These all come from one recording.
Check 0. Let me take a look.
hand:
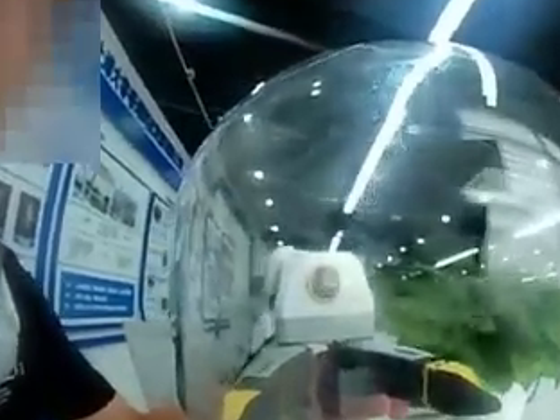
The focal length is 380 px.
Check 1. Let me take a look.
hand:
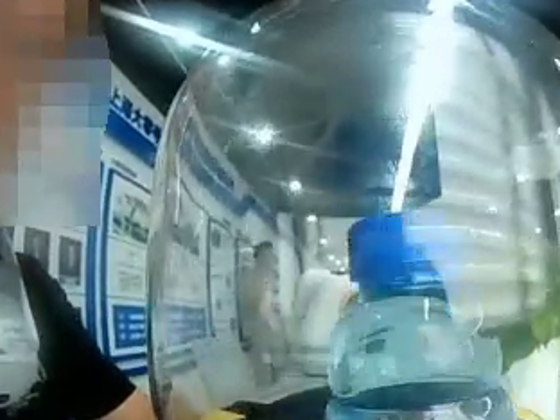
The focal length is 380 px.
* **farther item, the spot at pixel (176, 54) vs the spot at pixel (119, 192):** The spot at pixel (176, 54)
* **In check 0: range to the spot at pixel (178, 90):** 3.3 m
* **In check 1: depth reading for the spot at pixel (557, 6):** 1.8 m
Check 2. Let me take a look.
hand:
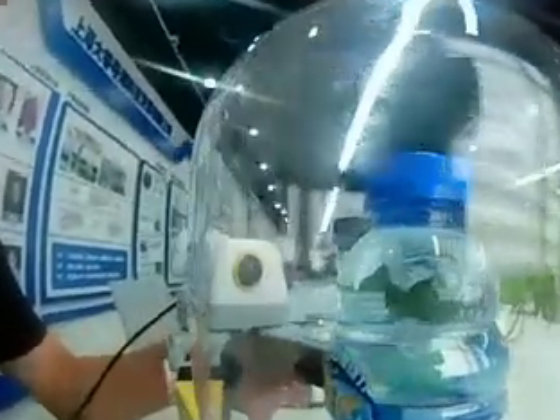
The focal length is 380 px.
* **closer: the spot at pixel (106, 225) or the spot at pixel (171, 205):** The spot at pixel (106, 225)
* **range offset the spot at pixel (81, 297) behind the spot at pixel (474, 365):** 2.1 m
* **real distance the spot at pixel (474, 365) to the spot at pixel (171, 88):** 4.0 m
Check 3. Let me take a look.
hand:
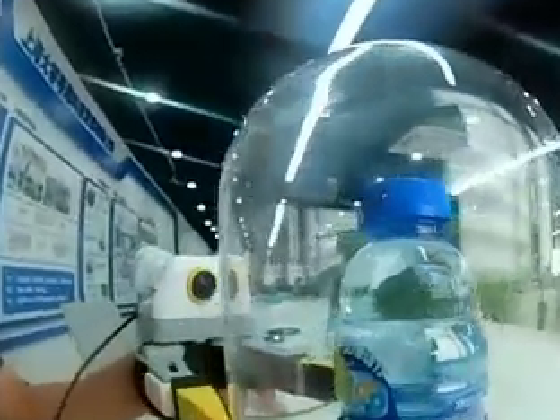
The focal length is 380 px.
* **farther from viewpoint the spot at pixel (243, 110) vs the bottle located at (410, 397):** The spot at pixel (243, 110)
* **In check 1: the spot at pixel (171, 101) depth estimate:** 2.9 m
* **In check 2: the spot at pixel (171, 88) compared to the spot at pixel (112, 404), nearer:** The spot at pixel (112, 404)
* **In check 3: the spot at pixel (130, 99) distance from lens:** 3.7 m
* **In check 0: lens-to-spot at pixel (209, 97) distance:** 3.6 m
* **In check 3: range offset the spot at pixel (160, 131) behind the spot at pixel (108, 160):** 0.9 m
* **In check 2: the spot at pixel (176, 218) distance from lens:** 4.1 m
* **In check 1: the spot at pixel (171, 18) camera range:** 2.4 m
